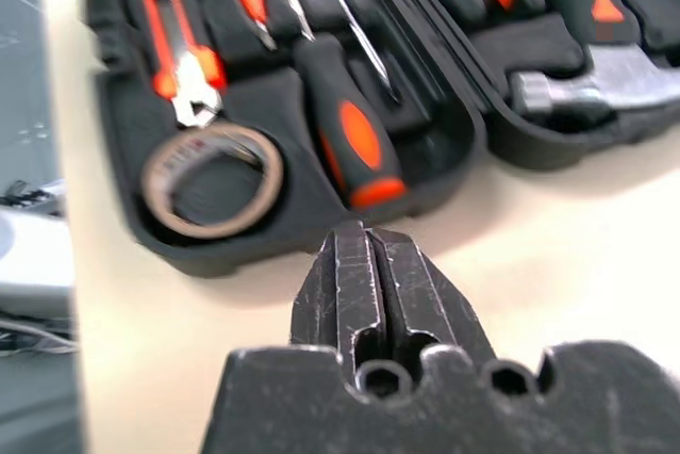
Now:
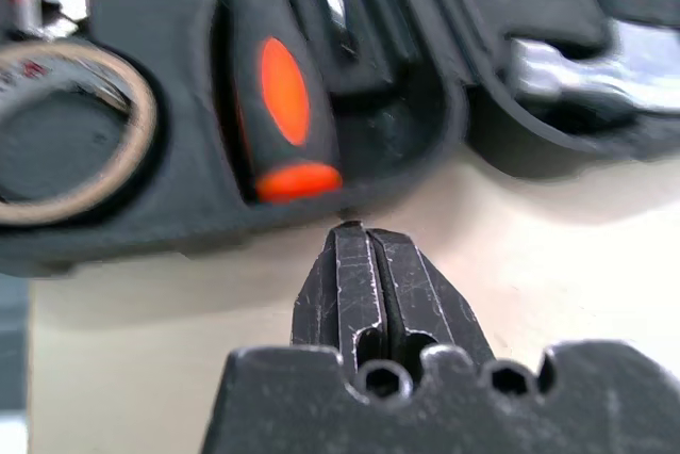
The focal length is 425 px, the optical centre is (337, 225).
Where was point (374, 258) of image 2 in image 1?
on the gripper
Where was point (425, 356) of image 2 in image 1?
on the gripper
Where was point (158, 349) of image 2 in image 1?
[187, 409]
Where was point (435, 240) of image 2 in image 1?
hidden
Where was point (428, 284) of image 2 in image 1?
on the gripper
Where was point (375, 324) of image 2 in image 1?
on the gripper
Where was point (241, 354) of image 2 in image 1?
on the gripper
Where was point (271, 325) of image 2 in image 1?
hidden
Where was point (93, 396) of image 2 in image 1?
[145, 453]
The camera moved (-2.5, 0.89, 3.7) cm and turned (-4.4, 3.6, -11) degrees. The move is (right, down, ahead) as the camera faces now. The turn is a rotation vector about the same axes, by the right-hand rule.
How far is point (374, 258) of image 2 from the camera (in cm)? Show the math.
Same point in image 1: it moves with the camera, so can't triangulate
Depth ≈ 8.0 cm
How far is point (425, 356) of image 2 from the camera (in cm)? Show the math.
Same point in image 1: it moves with the camera, so can't triangulate
Depth ≈ 5.4 cm
